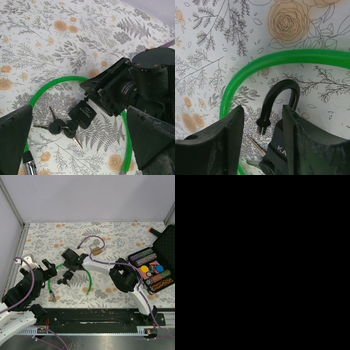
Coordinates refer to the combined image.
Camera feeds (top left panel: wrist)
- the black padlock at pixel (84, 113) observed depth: 37.4 cm.
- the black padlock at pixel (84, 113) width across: 5.2 cm.
